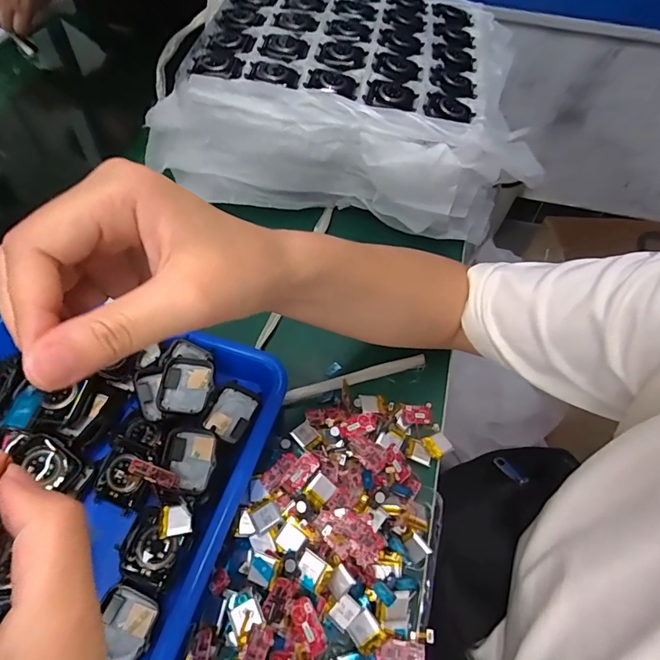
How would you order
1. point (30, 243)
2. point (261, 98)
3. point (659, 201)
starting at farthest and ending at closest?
point (659, 201) > point (261, 98) > point (30, 243)

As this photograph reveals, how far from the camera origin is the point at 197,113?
0.402 metres

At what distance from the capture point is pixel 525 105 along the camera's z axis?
101.6 centimetres

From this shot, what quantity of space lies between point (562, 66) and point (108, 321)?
3.572ft

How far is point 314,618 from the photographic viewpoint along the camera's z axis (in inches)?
10.25

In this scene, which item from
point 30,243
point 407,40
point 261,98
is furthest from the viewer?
point 407,40

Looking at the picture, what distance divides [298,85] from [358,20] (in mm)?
117

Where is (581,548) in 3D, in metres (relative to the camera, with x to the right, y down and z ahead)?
(0.147, 0.128, 0.262)

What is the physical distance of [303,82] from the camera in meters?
0.389

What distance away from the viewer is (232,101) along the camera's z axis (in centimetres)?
38.4

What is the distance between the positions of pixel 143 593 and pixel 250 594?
6.4 centimetres

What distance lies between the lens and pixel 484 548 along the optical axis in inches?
15.08

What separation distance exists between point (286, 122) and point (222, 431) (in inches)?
10.52

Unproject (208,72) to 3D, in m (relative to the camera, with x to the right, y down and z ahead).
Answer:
(-0.105, -0.224, 0.387)

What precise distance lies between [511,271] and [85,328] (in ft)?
0.902

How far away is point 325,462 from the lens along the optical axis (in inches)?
12.29

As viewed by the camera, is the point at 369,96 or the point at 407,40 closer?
the point at 369,96

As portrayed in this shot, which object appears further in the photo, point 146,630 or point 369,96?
point 369,96

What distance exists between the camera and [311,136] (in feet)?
1.307

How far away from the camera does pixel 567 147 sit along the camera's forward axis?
3.724ft

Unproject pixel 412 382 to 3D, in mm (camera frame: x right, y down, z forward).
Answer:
(72, 46, 388)

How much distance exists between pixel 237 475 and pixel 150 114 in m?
0.339

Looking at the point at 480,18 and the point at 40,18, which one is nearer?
the point at 480,18
